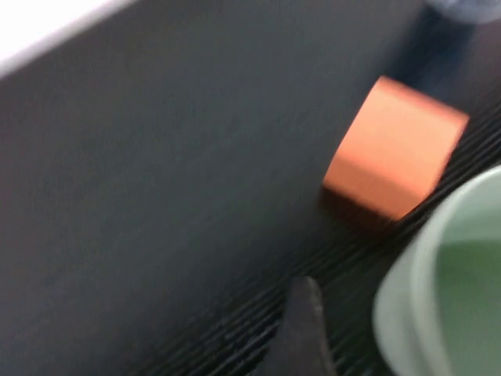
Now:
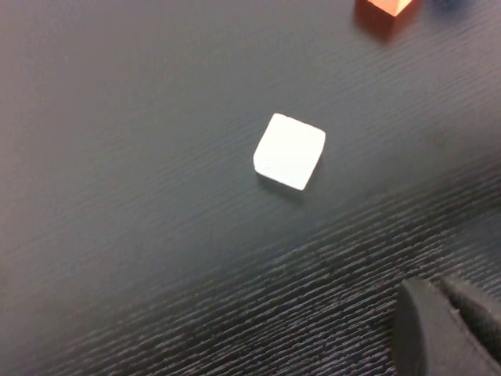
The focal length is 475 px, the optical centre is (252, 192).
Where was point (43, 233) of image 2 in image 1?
out of view
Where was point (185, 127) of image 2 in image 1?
out of view
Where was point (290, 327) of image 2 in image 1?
out of view
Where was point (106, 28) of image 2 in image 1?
out of view
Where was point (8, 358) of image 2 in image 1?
out of view
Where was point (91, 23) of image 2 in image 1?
out of view
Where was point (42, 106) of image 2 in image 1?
out of view
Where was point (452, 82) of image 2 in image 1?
out of view
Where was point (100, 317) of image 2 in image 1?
out of view
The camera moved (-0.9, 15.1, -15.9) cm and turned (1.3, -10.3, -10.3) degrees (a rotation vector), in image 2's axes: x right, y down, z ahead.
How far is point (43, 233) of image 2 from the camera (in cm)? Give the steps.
Match in image 1: out of view, so can't triangulate
Depth ~ 33.5 cm
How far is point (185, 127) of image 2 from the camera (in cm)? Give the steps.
Match in image 1: out of view, so can't triangulate
Depth ~ 35.5 cm
